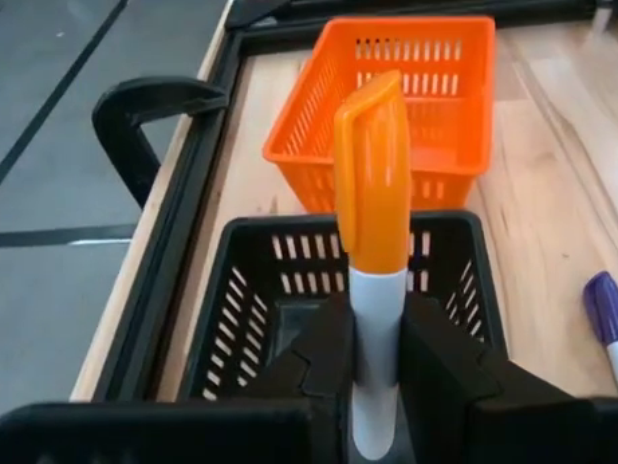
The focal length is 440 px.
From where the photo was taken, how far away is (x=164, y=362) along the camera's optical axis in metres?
0.22

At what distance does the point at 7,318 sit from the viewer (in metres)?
1.38

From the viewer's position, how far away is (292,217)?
19.9 centimetres

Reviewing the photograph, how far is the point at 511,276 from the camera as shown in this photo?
0.22m

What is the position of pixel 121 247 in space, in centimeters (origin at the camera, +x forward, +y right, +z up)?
(149.8, -62.9, -5.3)

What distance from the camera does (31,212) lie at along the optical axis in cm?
169.9

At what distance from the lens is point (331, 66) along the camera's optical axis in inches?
12.01

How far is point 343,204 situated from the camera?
80 mm

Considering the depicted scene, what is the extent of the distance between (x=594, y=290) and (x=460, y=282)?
7.5 cm

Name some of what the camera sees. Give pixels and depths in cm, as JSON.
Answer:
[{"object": "empty black basket", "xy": [256, 297], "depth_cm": 21.1}, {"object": "black clamp", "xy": [118, 125], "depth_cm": 32.9}, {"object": "orange basket", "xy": [441, 75], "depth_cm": 30.7}, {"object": "orange cap", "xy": [373, 170], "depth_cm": 7.5}]

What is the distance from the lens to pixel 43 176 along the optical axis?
1.84m

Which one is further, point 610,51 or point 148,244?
point 610,51

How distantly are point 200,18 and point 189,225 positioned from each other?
8.889 ft

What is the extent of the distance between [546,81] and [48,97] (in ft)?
8.28

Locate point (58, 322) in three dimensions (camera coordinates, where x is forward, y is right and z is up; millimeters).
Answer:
(1337, -749, -272)

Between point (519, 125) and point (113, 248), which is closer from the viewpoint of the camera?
point (519, 125)

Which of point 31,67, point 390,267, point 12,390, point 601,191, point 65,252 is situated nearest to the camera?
point 390,267

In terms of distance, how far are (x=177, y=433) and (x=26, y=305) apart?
163.6cm
